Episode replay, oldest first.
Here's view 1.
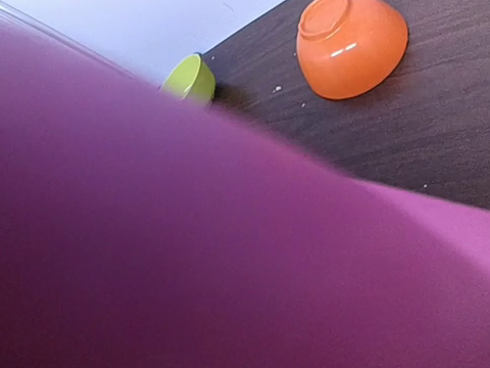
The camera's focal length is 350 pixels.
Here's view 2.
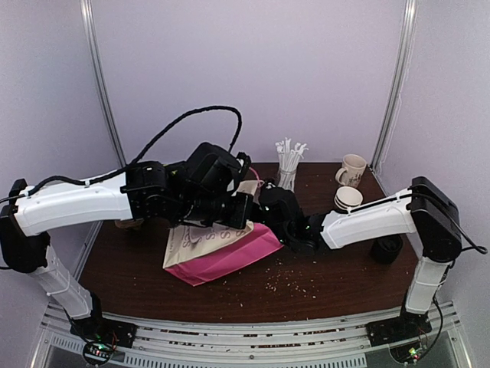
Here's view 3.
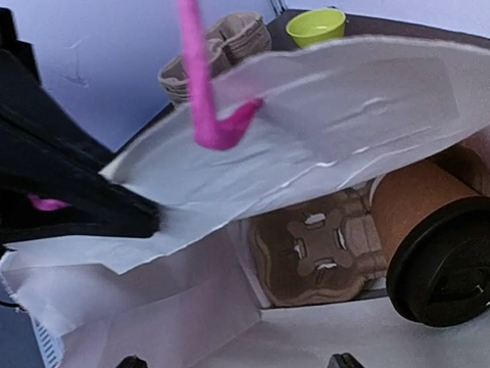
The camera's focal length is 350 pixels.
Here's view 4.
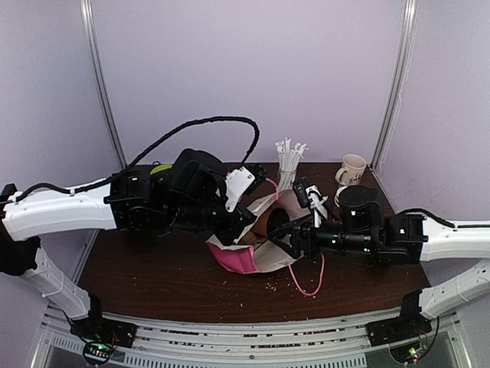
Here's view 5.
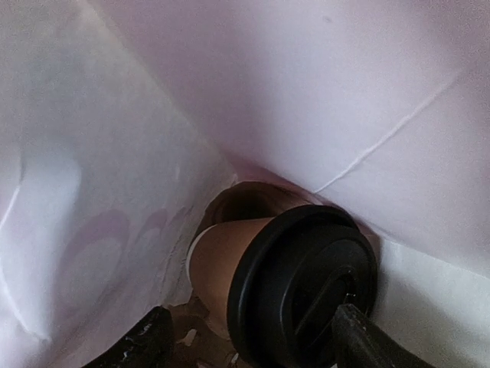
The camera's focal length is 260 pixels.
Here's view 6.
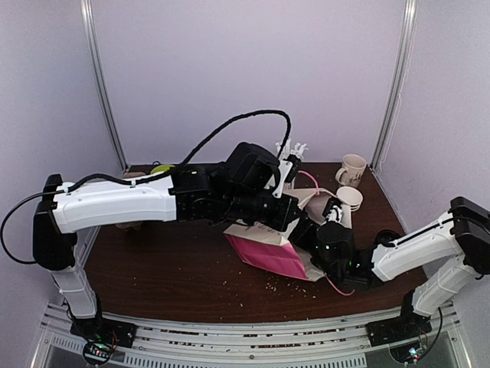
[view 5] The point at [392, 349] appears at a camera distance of six centimetres.
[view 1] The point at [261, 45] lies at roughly forty-five centimetres from the camera.
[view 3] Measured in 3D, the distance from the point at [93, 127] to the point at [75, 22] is twenty-two centimetres.
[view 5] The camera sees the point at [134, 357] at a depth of six centimetres.
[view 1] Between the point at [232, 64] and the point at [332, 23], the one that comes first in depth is the point at [332, 23].
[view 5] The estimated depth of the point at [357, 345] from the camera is seven centimetres.
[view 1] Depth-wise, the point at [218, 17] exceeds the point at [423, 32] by twenty-seven centimetres.
